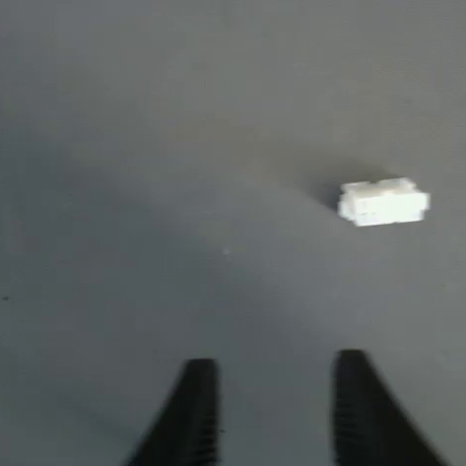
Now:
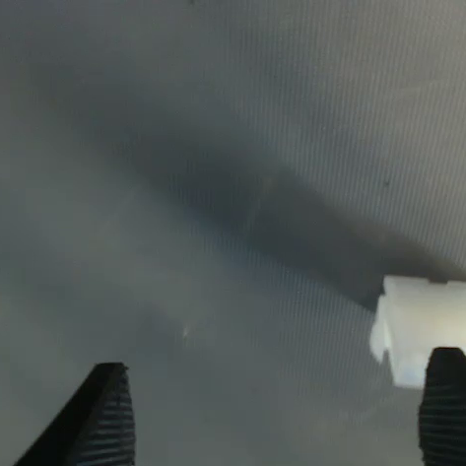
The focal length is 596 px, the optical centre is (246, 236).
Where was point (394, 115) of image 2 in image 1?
[327, 82]
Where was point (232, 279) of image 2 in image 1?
[250, 205]
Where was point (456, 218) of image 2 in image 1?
[375, 138]
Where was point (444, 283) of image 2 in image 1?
[378, 182]
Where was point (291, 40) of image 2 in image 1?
[264, 49]
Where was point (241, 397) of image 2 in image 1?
[268, 295]
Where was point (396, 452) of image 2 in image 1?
[377, 319]
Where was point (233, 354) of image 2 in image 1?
[259, 261]
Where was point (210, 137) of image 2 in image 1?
[227, 112]
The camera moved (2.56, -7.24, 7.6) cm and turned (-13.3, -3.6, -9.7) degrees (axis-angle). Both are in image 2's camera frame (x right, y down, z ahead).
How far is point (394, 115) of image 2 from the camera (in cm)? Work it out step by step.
Match in image 1: (327, 82)
Lens distortion: small
Without the rotation = (327, 82) rotated by (13.3, 3.6, 9.7) degrees = (415, -59)
Disparity in y = -59 − 115 = -174 px
Pixels from centre = -59 − 236 = -295 px
Depth = (focal length × move down − pixels from centre × move ahead) / disparity = (596 × (-7.24) − (-295) × 7.6) / (-174) = (-4315.04 − (-2242)) / (-174) = -2073.04 / (-174) = 11.9 cm
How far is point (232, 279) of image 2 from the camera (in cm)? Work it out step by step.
Match in image 1: (250, 205)
Lens distortion: small
Without the rotation = (250, 205) rotated by (13.3, 3.6, 9.7) degrees = (306, 67)
Disparity in y = 67 − 279 = -212 px
Pixels from centre = 67 − 236 = -169 px
Depth = (focal length × move down − pixels from centre × move ahead) / disparity = (596 × (-7.24) − (-169) × 7.6) / (-212) = (-4315.04 − (-1284.4)) / (-212) = -3030.64 / (-212) = 14.3 cm
